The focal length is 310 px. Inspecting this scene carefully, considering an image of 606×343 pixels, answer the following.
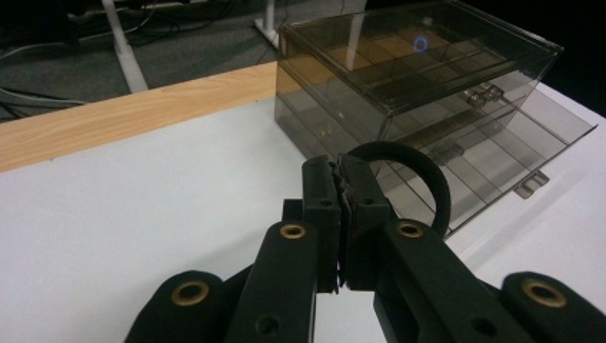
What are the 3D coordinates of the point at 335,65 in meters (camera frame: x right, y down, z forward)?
(0.023, -0.076, 0.220)

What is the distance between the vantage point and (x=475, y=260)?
0.250m

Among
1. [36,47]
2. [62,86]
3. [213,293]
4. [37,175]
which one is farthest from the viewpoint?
[36,47]

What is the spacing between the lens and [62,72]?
1361 mm

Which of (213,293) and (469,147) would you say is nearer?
(213,293)

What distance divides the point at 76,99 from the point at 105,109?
118.0cm

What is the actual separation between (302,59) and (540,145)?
26.6cm

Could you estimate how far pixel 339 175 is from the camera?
103 mm

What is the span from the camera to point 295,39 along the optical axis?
0.247 meters

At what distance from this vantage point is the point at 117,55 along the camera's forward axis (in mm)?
1423

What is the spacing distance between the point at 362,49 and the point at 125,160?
0.798 ft

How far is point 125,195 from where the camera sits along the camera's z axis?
256 millimetres

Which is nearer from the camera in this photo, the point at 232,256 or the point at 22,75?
the point at 232,256

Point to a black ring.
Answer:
[418,183]

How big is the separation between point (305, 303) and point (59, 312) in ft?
0.731

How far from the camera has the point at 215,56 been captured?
5.062ft

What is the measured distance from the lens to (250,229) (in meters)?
0.248

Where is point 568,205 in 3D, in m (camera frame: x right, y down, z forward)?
(0.259, 0.033, 0.301)
